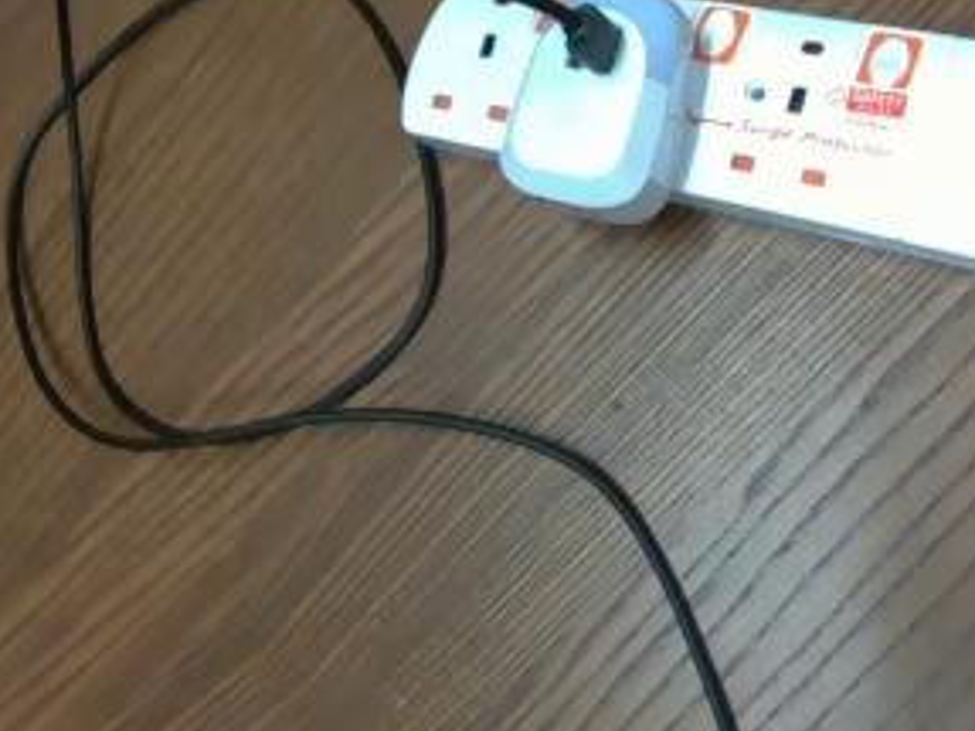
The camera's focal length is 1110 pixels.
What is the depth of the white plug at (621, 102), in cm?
33.4
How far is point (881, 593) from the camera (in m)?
0.329
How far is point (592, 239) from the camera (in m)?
0.382
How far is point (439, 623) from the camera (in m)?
0.380
